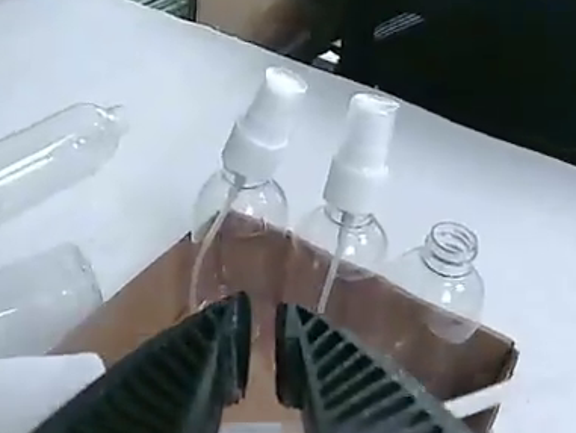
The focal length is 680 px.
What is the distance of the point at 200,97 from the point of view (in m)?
0.52

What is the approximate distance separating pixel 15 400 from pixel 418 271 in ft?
0.57

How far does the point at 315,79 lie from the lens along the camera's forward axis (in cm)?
56.3

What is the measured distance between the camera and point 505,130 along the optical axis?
0.67 meters

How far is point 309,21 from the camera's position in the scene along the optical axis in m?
1.57

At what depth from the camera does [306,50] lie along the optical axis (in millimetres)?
1612

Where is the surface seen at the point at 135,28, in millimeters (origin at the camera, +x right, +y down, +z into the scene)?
(-133, -164, 592)

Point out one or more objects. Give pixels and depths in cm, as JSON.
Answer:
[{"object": "black chair", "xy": [554, 9], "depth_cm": 57.4}]

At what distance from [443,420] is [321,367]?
0.02 metres

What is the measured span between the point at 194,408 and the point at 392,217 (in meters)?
0.35

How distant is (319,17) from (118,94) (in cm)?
117.9

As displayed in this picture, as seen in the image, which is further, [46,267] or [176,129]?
[176,129]

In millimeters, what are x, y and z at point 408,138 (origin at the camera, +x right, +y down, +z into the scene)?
(92, -59, 514)

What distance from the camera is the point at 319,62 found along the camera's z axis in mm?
811

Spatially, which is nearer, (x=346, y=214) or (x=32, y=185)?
(x=346, y=214)

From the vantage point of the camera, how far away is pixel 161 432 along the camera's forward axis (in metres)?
0.10

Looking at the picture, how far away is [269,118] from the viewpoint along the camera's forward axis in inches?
10.15
